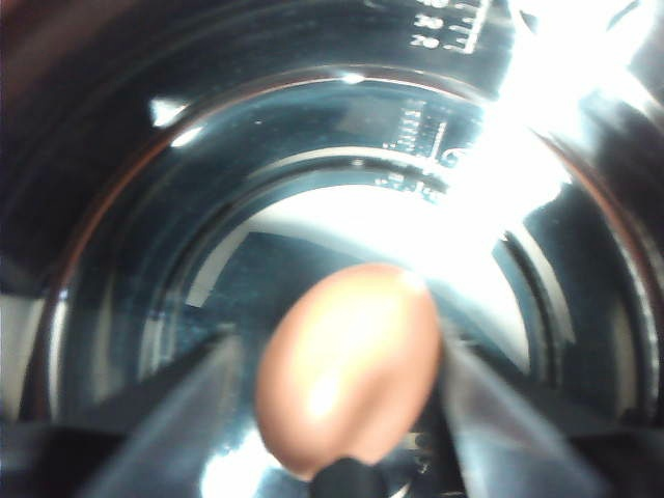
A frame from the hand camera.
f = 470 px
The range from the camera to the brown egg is 0.111 m.
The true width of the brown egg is 0.056 m.
